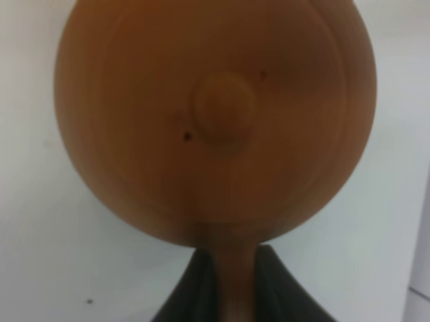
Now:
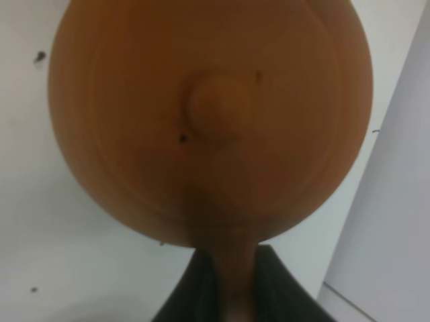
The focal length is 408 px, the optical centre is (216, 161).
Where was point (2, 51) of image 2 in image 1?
[18, 76]
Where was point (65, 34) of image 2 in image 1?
[70, 53]
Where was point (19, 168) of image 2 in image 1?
[50, 182]
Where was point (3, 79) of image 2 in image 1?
[23, 101]
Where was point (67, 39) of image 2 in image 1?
[72, 57]
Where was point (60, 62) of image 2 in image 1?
[69, 79]
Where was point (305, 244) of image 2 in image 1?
[371, 244]
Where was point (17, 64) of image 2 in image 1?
[33, 86]
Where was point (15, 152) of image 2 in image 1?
[44, 167]
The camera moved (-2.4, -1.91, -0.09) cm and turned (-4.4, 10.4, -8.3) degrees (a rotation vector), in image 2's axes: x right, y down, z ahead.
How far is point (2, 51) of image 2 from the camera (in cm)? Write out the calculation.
Same point in image 1: (18, 76)
Lens distortion: small
Corrected for the turn = (18, 76) rotated by (4.4, -10.4, 8.3) degrees = (-70, -7)
Parallax in x = -70 - 2 = -72 px
Pixels from centre = -70 - 216 = -286 px
Depth = (focal length × move right - pixels from centre × move ahead) / parallax = (408 × (-2.4) - (-286) × (-0.09)) / (-72) = (-979.2 - 25.74) / (-72) = -1004.94 / (-72) = 14.0 cm
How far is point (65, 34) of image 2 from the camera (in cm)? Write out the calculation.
Same point in image 1: (70, 53)
Lens distortion: small
Corrected for the turn = (70, 53) rotated by (4.4, -10.4, 8.3) degrees = (-3, -20)
Parallax in x = -3 - 65 = -68 px
Pixels from centre = -3 - 216 = -219 px
Depth = (focal length × move right - pixels from centre × move ahead) / parallax = (408 × (-2.4) - (-219) × (-0.09)) / (-68) = (-979.2 - 19.71) / (-68) = -998.91 / (-68) = 14.7 cm
